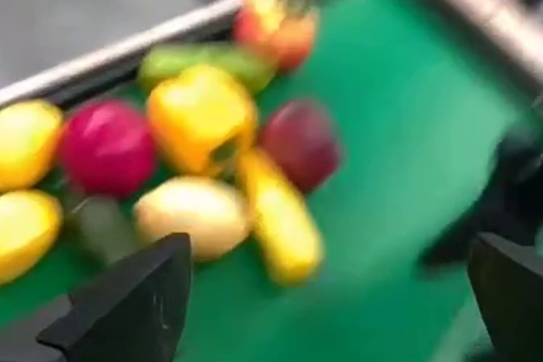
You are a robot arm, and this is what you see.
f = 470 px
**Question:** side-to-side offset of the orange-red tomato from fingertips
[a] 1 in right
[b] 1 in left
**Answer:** b

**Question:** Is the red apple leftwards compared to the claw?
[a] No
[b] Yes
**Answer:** b

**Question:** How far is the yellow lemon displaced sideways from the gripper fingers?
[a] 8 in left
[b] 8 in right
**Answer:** a

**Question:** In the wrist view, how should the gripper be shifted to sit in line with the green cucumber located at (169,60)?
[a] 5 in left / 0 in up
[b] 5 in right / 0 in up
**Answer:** a

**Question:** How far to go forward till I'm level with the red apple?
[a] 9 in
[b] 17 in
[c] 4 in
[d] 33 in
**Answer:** a

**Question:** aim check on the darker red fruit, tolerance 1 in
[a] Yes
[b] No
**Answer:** b

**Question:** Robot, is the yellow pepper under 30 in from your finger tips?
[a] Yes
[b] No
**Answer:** a

